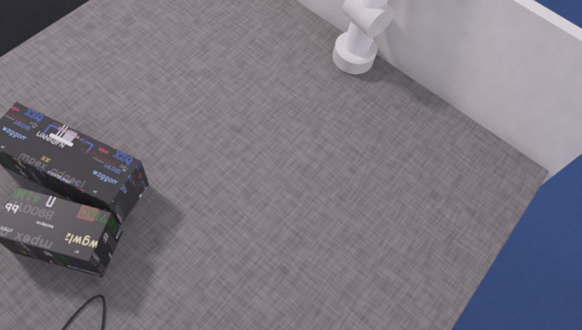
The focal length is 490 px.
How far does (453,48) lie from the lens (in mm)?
762

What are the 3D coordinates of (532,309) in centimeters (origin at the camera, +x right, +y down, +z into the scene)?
(81.6, 48.7, 166.1)

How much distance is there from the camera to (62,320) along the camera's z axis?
24.17 inches

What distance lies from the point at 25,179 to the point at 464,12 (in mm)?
668

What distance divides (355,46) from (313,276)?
37.8 centimetres

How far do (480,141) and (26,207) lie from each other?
674 millimetres

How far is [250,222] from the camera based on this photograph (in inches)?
27.61

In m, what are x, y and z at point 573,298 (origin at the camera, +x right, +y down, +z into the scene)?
(0.972, 0.457, 1.696)

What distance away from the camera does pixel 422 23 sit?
2.521ft

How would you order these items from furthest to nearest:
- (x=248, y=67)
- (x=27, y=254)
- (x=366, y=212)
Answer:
1. (x=248, y=67)
2. (x=366, y=212)
3. (x=27, y=254)

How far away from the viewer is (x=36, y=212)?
0.602m

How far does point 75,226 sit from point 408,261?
0.444m

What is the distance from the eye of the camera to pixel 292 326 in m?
0.640

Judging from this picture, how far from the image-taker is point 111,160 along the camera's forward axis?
643 millimetres

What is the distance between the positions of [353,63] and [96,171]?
43.7 cm

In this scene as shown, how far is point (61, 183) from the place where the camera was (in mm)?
637

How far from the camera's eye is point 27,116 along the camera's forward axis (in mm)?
660

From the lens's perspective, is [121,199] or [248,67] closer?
[121,199]

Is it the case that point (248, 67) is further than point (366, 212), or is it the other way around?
point (248, 67)

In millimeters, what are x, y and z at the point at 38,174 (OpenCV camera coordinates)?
(-333, 12, 649)

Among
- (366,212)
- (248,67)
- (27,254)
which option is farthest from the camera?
(248,67)

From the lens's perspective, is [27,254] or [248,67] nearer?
[27,254]

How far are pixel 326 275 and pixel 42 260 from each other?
1.230 ft
